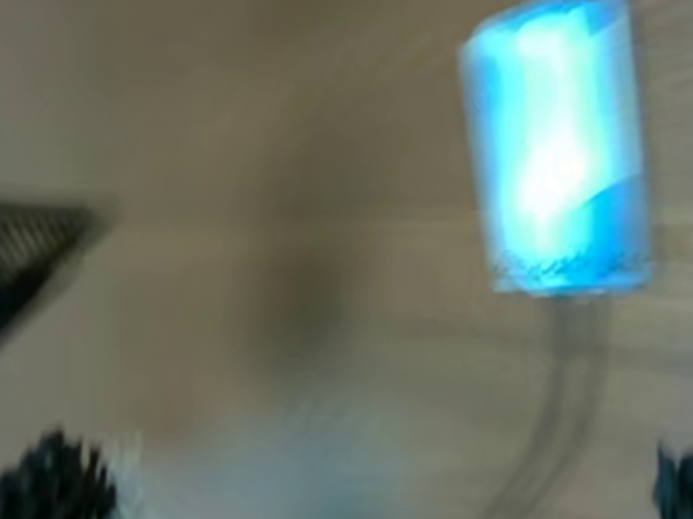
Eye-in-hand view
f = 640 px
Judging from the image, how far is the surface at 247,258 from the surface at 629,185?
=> 17.1 in.
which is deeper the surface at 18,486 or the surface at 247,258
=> The surface at 247,258.
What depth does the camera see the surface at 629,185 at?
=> 12.6 in.
